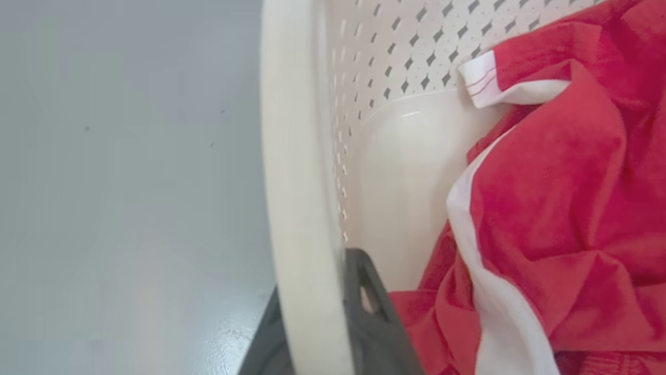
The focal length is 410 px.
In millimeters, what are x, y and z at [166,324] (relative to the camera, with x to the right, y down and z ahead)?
(-119, 98, 286)

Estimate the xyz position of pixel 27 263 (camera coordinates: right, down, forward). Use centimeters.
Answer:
(-21.8, 5.4, 28.4)

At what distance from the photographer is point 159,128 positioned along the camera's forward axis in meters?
0.304

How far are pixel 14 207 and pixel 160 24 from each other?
0.566 ft

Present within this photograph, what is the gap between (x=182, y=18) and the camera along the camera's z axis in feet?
1.033

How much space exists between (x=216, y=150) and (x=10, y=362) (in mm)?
208

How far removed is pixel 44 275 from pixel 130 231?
67mm

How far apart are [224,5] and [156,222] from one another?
6.84 inches

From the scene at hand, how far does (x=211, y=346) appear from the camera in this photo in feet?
0.941

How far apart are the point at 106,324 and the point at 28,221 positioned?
94 millimetres

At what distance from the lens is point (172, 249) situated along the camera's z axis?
0.963 feet

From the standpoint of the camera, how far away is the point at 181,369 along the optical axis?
28.3 cm

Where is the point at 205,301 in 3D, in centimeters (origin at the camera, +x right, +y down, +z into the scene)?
(-9.2, 8.2, 29.0)

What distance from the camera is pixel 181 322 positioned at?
28.7cm

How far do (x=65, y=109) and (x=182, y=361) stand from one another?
0.674 ft

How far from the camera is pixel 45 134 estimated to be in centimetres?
29.9

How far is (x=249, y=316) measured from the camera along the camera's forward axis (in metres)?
0.291

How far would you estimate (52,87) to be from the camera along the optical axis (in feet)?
0.994
